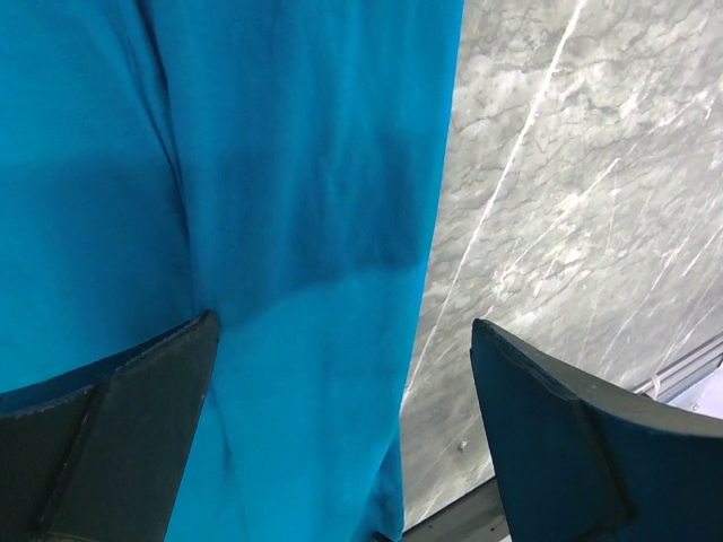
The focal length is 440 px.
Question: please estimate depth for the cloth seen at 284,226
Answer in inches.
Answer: The camera is 5.8 inches from the cloth seen at 284,226.

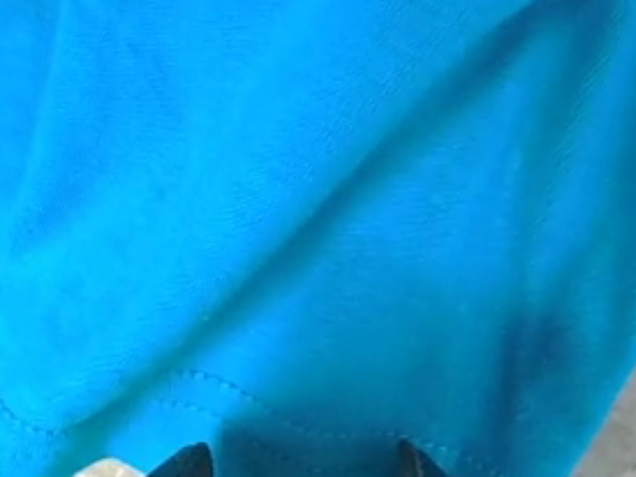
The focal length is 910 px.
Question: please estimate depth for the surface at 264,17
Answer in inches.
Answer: The camera is 4.9 inches from the surface at 264,17.

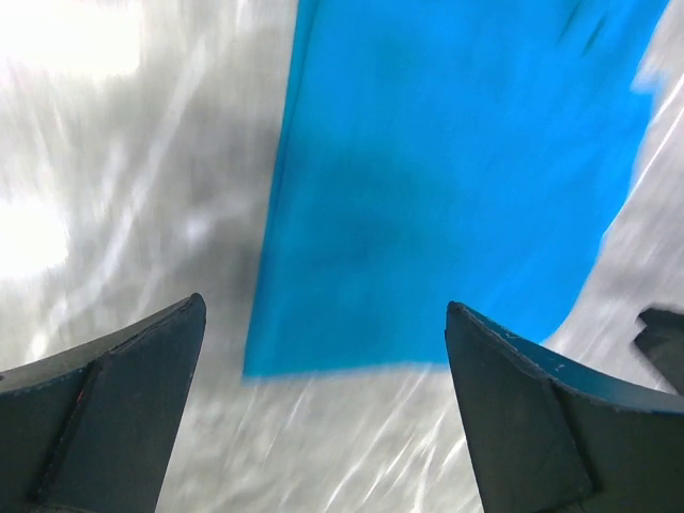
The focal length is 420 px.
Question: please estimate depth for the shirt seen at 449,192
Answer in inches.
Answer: The camera is 9.3 inches from the shirt seen at 449,192.

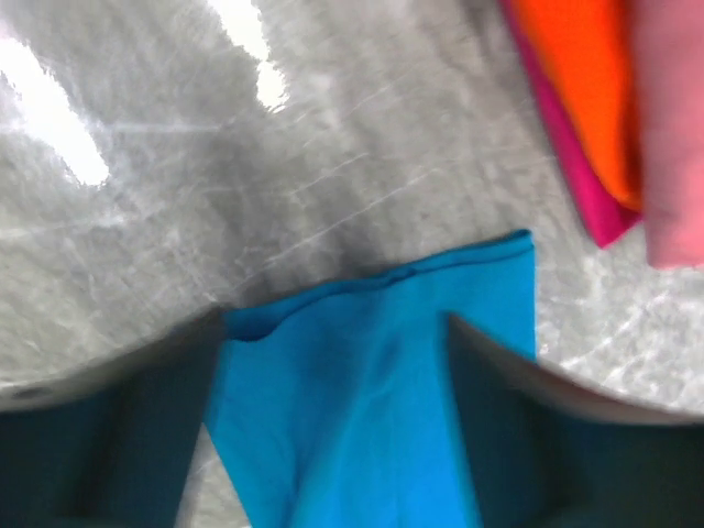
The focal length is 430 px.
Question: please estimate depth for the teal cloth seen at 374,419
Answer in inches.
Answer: The camera is 9.7 inches from the teal cloth seen at 374,419.

